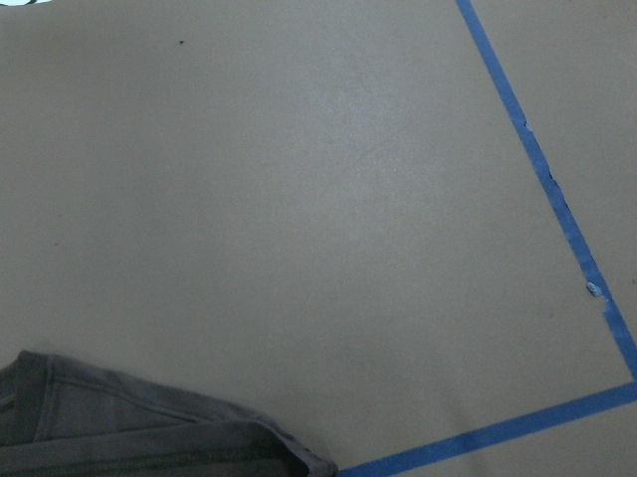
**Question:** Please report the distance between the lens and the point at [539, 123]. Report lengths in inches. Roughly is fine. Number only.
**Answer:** 12

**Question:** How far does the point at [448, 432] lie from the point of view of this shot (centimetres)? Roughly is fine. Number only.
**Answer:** 26

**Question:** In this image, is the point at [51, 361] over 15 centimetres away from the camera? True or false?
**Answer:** true

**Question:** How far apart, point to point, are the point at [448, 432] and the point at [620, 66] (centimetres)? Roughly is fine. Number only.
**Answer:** 28

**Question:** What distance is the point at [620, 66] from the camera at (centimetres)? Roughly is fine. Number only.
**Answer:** 33

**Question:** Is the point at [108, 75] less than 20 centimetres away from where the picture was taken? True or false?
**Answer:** false

